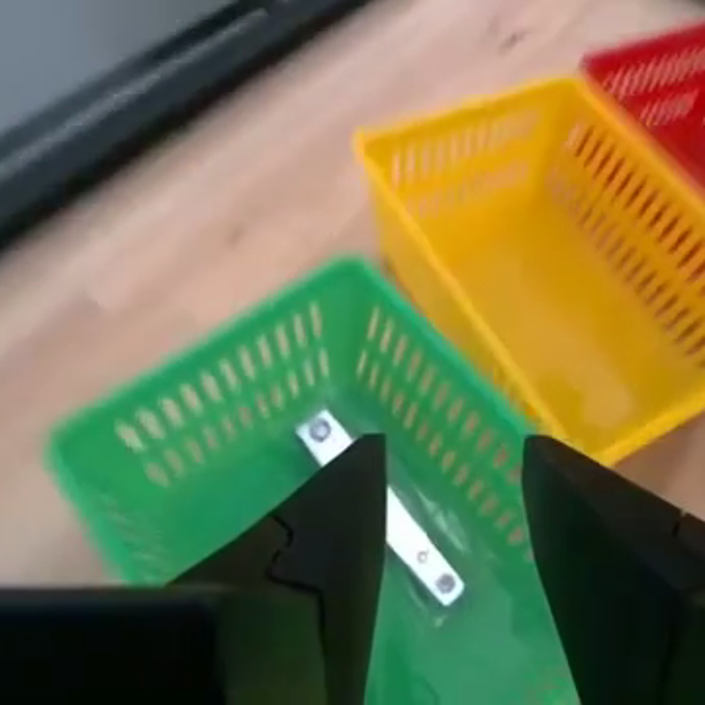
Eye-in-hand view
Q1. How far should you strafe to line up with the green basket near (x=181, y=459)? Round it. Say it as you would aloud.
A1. Left by nine centimetres.

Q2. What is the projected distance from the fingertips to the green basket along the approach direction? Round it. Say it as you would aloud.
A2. Nine centimetres.

